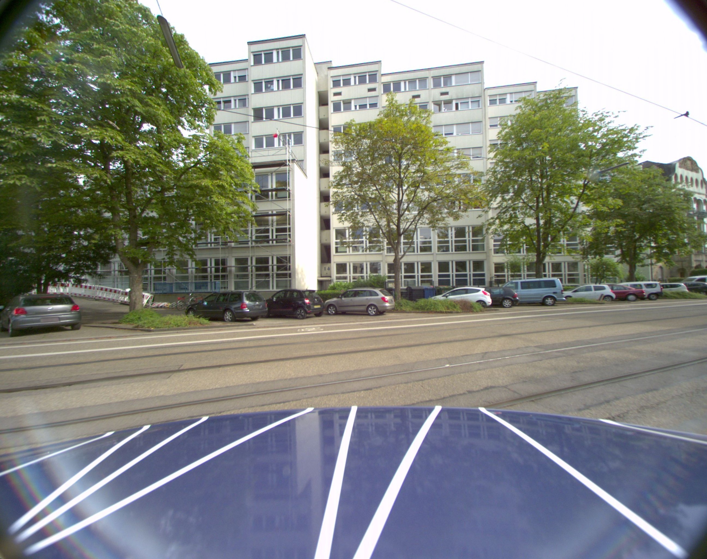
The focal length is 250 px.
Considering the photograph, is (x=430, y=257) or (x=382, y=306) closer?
(x=382, y=306)

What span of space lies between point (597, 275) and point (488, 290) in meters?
16.5

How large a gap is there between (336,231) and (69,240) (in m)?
20.5

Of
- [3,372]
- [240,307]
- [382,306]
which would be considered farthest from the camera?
[382,306]

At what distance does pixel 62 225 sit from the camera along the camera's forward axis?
1154 centimetres

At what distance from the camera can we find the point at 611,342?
7.92 m

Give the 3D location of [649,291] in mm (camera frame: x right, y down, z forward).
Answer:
(26631, 852, 22481)

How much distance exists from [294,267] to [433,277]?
53.0 feet

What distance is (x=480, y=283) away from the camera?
26435 millimetres

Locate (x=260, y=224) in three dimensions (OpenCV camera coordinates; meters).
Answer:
(-9.20, -5.60, 24.17)

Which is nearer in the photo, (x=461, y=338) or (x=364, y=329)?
(x=461, y=338)

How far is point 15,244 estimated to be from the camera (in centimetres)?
1208

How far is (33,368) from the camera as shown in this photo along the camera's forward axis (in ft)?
18.2

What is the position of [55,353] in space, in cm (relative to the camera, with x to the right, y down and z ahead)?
(-843, 200, 698)

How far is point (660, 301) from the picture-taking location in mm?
21194

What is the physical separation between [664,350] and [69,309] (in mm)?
19699

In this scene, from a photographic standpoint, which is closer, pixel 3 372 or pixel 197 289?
pixel 3 372

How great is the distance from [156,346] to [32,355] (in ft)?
9.36

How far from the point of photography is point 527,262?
23.7 metres

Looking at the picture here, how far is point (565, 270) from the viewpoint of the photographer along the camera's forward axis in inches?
1198

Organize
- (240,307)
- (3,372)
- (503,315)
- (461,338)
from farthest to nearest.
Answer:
(503,315) > (240,307) > (461,338) > (3,372)

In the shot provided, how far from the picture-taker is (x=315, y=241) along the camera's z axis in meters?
25.6

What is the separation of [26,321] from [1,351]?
1.44 meters
